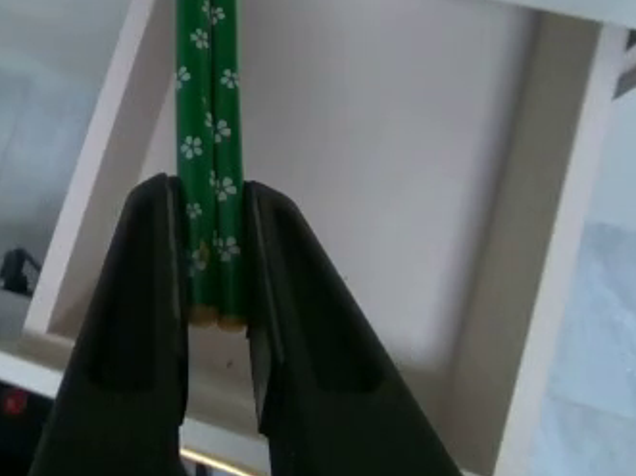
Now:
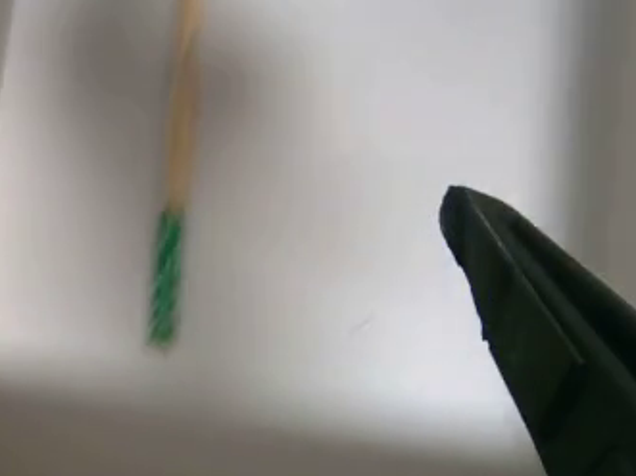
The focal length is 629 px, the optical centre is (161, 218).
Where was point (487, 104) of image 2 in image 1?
[455, 161]
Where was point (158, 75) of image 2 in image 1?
[257, 115]
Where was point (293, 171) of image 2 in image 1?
[329, 184]
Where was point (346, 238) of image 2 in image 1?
[356, 229]
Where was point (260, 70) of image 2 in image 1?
[319, 120]
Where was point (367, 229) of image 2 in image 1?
[370, 225]
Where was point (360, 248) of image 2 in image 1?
[363, 236]
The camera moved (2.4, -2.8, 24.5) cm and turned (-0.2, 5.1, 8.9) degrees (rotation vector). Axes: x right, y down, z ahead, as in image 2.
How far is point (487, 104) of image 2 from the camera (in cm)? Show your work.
Same point in image 1: (455, 161)
Lens distortion: small
With the camera's turn undone = (455, 161) rotated by (0.2, -5.1, -8.9) degrees = (378, 122)
Disparity in x = 378 - 487 = -109 px
Pixels from centre = 378 - 161 = 217 px
Depth = (focal length * move right - pixels from centre * move ahead) / disparity = (629 * 2.4 - 217 * 24.5) / (-109) = (1509.6 - 5316.5) / (-109) = -3806.9 / (-109) = 34.9 cm
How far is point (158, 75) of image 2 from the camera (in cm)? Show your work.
Same point in image 1: (257, 115)
Lens distortion: small
With the camera's turn undone = (257, 115) rotated by (0.2, -5.1, -8.9) degrees = (184, 104)
Disparity in y = 104 - 75 = 29 px
Pixels from centre = 104 - 218 = -114 px
Depth = (focal length * move down - pixels from centre * move ahead) / disparity = (629 * (-2.8) - (-114) * 24.5) / 29 = (-1761.2 - (-2793)) / 29 = 1031.8 / 29 = 35.6 cm
